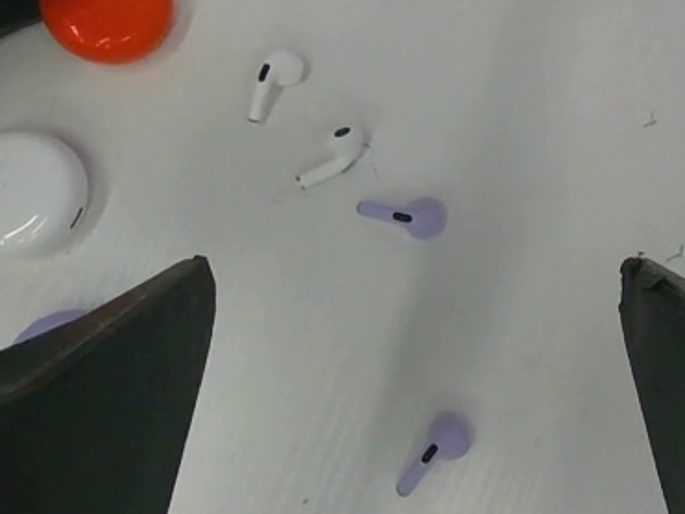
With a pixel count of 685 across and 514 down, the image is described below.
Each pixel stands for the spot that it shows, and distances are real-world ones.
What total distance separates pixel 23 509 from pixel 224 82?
9.27 inches

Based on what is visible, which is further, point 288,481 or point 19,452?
point 288,481

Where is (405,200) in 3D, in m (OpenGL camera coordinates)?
(0.026, 0.023, -0.290)

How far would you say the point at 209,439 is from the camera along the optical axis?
0.281 metres

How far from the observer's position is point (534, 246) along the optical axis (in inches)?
11.25

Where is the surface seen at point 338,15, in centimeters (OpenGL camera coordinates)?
(-0.1, 10.3, -30.1)

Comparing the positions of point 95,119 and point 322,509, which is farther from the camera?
point 95,119

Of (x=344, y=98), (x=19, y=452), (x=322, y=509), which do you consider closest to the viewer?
(x=19, y=452)

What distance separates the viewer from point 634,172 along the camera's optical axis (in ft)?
0.946

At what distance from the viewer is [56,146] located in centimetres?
28.2

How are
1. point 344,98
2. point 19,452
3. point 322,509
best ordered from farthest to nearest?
point 344,98 > point 322,509 > point 19,452

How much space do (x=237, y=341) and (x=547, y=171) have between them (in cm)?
14.1

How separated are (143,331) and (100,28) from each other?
0.205m

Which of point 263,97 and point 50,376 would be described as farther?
point 263,97

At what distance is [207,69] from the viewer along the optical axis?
300 millimetres

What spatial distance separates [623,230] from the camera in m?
0.286

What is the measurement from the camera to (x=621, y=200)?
28.7cm

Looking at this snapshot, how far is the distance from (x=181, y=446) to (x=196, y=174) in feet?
0.562

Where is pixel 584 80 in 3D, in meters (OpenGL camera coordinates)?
(0.103, 0.075, -0.294)

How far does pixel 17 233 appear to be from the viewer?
0.901 feet

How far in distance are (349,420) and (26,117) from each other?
0.576ft

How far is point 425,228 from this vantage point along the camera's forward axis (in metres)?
0.284

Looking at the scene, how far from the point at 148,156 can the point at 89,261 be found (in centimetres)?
4.6
